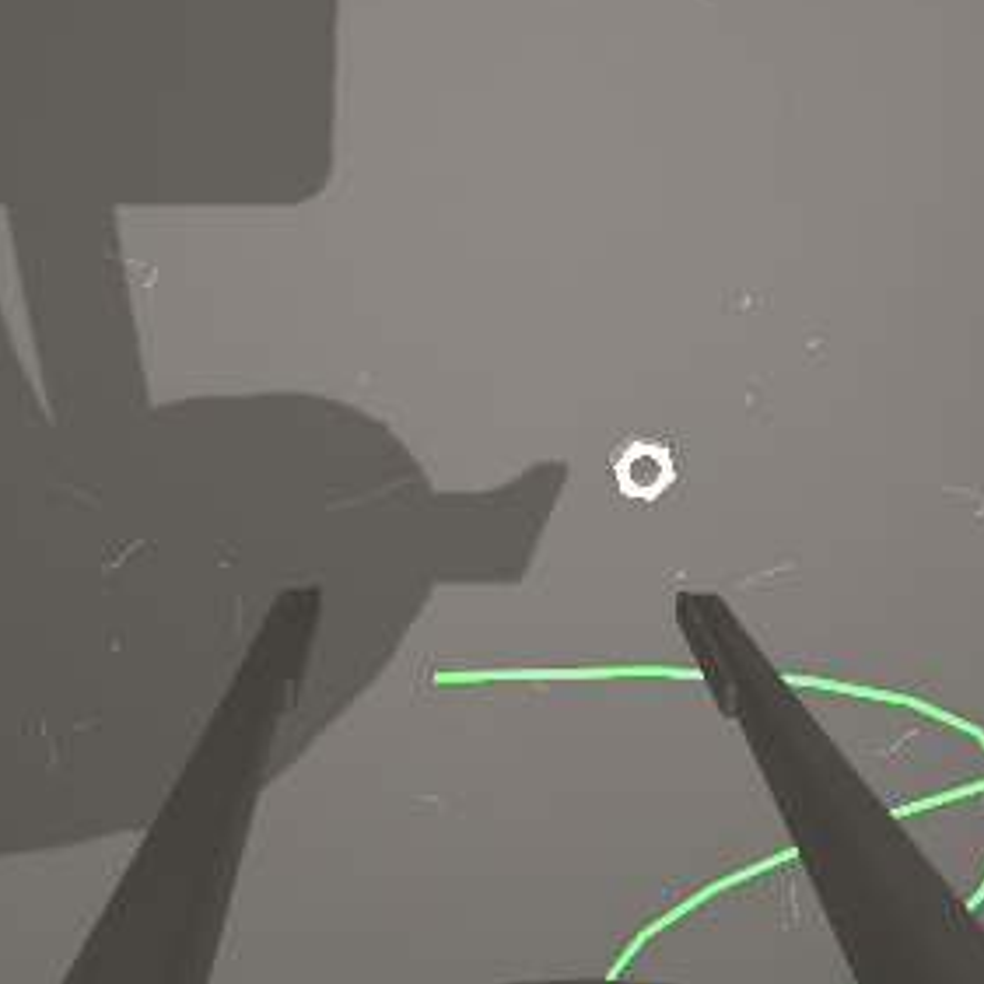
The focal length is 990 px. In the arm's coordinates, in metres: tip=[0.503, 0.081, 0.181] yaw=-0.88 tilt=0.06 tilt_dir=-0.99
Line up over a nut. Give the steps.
Nut: pixel (653, 477)
Going straight down, the gripper lands at: (458, 425)
Offset right in the picture ≈ 0.058 m
Offset up in the picture ≈ -0.016 m
Picture right, in the arm's axes = (cos(yaw), sin(yaw)) = (cos(-0.88), sin(-0.88)) = (0.637, -0.771)
Picture up, in the arm's axes = (-sin(yaw), cos(yaw)) = (0.771, 0.637)
Move = offset right * picture right + offset up * picture up = 0.058 * (0.637, -0.771) + (-0.016) * (0.771, 0.637) = (0.025, -0.055) m
Target = tip + move = (0.503, 0.081) + (0.025, -0.055) = (0.528, 0.026) m
Distance to move = sqrt(0.025^2 + (-0.055)^2) = 0.060 m
Already lined up (within 0.02 m)? 0.060 >= 0.02, so no
